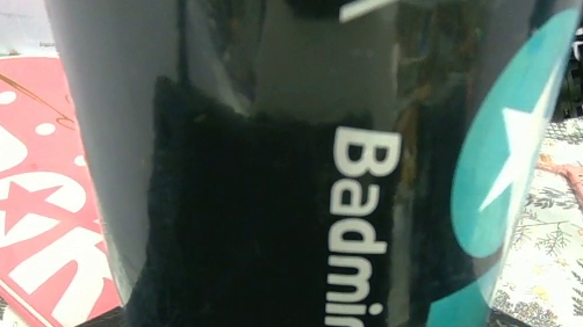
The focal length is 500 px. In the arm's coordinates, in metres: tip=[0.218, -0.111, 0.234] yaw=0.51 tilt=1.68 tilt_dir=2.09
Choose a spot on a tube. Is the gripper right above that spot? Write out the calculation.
Tube: pixel (312, 166)
Going straight down, the gripper lands: below the picture
Offset right in the picture ≈ -0.008 m
Offset up in the picture ≈ -0.051 m, after correcting for the viewing angle (in raw pixels, the point is above the landing spot)
Picture right, in the arm's axes = (cos(yaw), sin(yaw)) = (cos(0.51), sin(0.51)) = (0.873, 0.488)
Picture up, in the arm's axes = (-sin(yaw), cos(yaw)) = (-0.488, 0.873)
Move = offset right × picture right + offset up × picture up = -0.008 × (0.873, 0.488) + (-0.051) × (-0.488, 0.873) = (0.018, -0.048) m
Goal = tip + move = (0.218, -0.111) + (0.018, -0.048) = (0.236, -0.159) m
Distance to move = √(0.018² + (-0.048)²) = 0.051 m
Lined up (within 0.02 m)? 0.051 ≥ 0.02, so no
